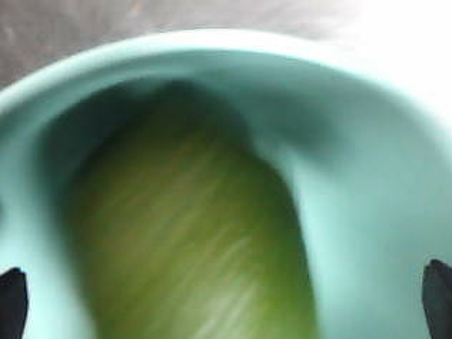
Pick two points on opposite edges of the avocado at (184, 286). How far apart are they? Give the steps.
Physical size ≈ 4.6 cm
Opposite edges: (87, 307), (307, 260)
Size in pixels = √((307 − 87)² + (307 − 260)²) = 225 px
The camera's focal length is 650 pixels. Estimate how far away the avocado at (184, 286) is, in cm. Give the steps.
Distance = focal length × physical size ÷ size in pixels = 650 × 4.6 ÷ 225 = 13.3 cm
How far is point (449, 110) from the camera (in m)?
0.177
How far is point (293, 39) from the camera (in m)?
0.164
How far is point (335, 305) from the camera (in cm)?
17.9
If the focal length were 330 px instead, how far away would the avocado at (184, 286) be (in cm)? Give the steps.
Distance = focal length × physical size ÷ size in pixels = 330 × 4.6 ÷ 225 = 6.7 cm
